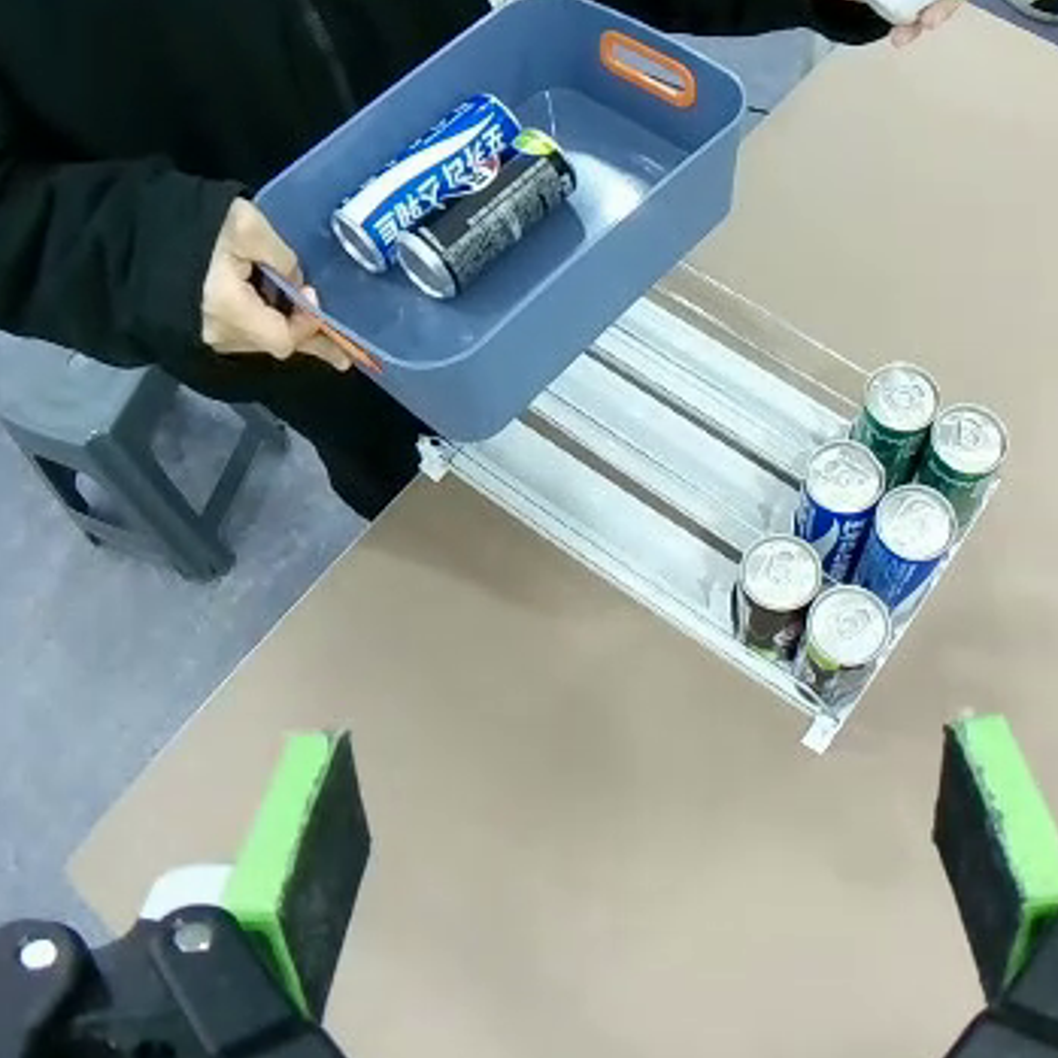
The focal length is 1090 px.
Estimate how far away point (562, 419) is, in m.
0.866
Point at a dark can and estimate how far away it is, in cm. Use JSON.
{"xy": [444, 259], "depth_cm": 62.6}
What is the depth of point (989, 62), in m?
1.060
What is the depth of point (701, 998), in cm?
65.6
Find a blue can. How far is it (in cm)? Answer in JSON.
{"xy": [450, 162], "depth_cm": 65.7}
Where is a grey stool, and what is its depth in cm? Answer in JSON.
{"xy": [92, 419], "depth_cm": 143.2}
